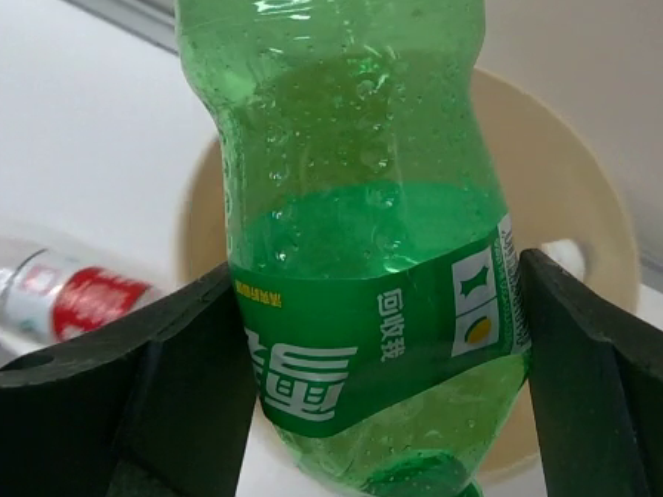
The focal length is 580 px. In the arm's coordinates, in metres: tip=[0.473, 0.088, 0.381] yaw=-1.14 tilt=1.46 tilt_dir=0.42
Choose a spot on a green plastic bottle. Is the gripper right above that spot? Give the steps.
Green plastic bottle: at (354, 175)
Spot straight below the gripper: (395, 259)
Gap right in the image ≈ -0.015 m
Gap up in the image ≈ -0.008 m (measured parallel to the ground, though from here the point appears above the landing spot)
Image right, in the arm's axes = (cos(yaw), sin(yaw)) = (cos(-1.14), sin(-1.14)) = (0.418, -0.909)
Image up, in the arm's axes = (-sin(yaw), cos(yaw)) = (0.909, 0.418)
Move = gap right * image right + gap up * image up = -0.015 * (0.418, -0.909) + (-0.008) * (0.909, 0.418) = (-0.014, 0.010) m
New position = tip + move = (0.473, 0.088) + (-0.014, 0.010) = (0.459, 0.098) m
Distance to move = sqrt((-0.014)^2 + 0.010^2) = 0.017 m
Lined up (within 0.02 m)? 0.017 < 0.02, so yes
